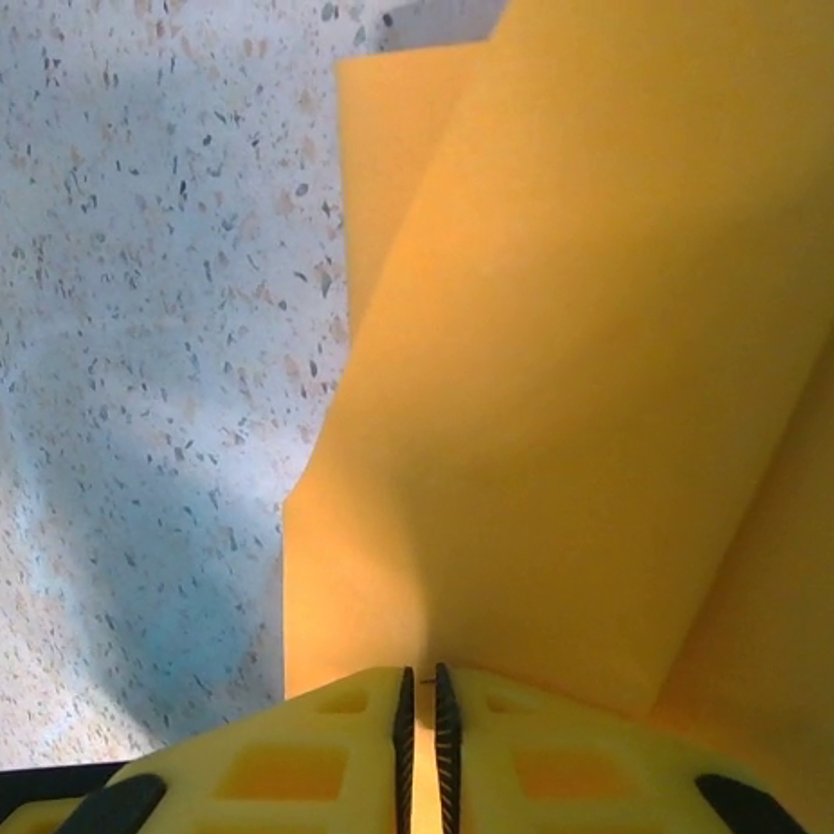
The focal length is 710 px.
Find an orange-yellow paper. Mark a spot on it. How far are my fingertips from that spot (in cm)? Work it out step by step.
Where the fingertips would meet: at (425, 701), depth ≈ 9.3 cm
Orange-yellow paper: at (651, 197), depth ≈ 6.3 cm
Ahead = object depth - fingertip depth = 6.3 - 9.3 = -3.0 cm
Right of the fingertips ≈ 2.0 cm
Down from the fingertips ≈ -5.6 cm
Distance = √(ahead² + right² + down²) = √((-3.0)² + 2.0² + (-5.6)²) = 6.7 cm
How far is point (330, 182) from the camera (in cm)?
9.8
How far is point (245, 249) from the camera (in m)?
0.113
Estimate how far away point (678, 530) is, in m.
0.070
